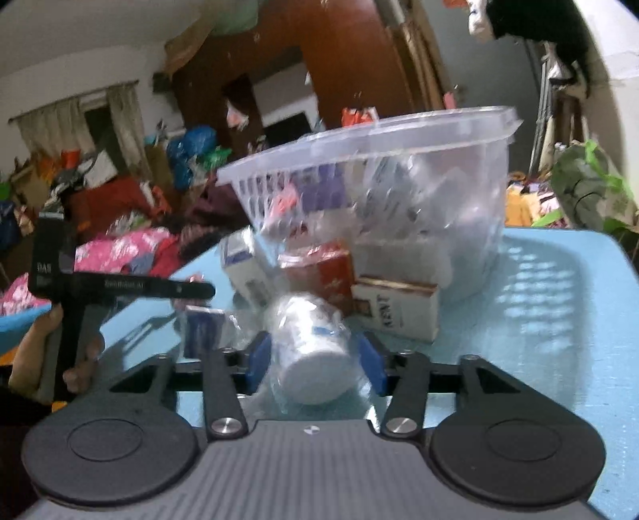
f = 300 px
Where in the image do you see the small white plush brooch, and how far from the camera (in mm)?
I can't find the small white plush brooch in this picture.
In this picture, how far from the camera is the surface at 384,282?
It's roughly 190 mm from the lens.
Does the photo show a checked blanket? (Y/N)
N.
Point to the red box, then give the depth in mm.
320,272, 202 mm
